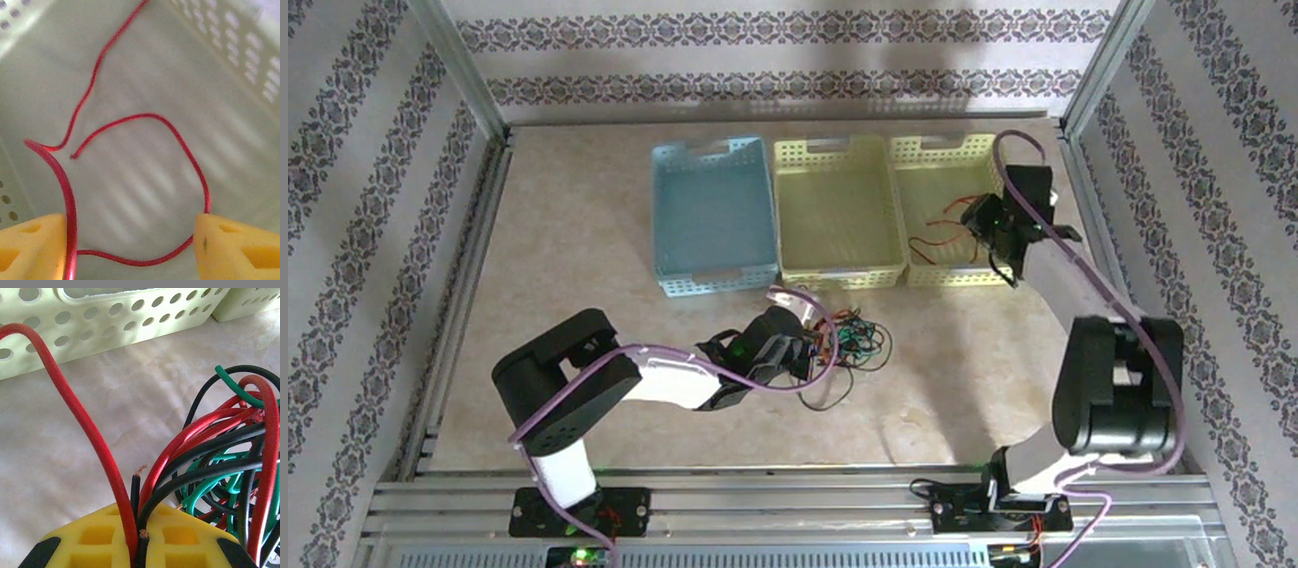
hand lateral shift for the basket near column 240, row 63 (centimeters)	6.5 right
wrist-cam vertical offset from the gripper's centerline to the basket near column 240, row 63 (centimeters)	2.7 up
the basket near column 240, row 63 ahead of fingertips along the gripper's axis (centimeters)	9.9
